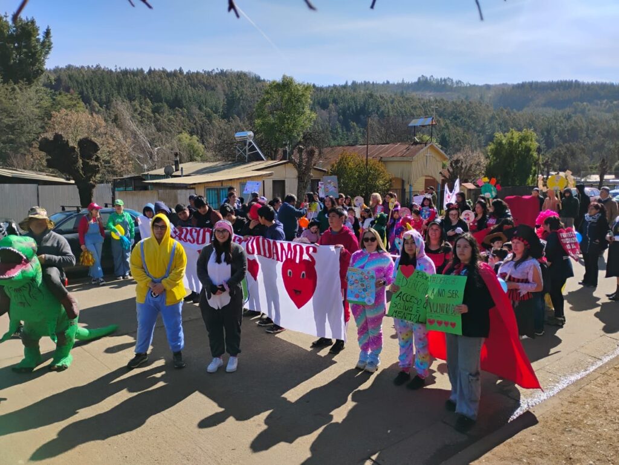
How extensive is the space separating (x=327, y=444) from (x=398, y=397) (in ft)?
3.64

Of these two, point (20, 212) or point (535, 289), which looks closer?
point (535, 289)

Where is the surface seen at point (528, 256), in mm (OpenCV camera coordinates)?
(2745, 307, 5867)

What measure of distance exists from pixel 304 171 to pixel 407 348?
75.2 feet

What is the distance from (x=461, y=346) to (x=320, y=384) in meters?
1.67

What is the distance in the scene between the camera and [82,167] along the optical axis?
18766mm

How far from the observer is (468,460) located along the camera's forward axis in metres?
3.75

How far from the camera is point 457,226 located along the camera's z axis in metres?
8.30

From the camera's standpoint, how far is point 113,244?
1059 centimetres

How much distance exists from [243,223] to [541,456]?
583 cm

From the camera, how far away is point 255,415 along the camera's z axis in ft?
14.7

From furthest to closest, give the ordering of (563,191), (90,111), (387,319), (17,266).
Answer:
(90,111), (563,191), (387,319), (17,266)

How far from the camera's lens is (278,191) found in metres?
27.0

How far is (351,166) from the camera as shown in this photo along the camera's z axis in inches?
1115

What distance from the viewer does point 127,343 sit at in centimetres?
648

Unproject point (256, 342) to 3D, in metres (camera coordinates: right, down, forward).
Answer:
(-0.74, 1.53, 6.47)

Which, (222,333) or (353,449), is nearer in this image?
(353,449)

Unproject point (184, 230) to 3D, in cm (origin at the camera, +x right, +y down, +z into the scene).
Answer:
(-223, -3, 835)

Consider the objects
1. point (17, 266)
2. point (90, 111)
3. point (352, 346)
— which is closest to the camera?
point (17, 266)

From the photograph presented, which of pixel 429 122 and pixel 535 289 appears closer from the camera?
pixel 535 289

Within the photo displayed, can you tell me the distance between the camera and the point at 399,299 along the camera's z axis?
16.1ft

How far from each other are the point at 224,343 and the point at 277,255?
1519 mm

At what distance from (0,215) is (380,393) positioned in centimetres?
2017
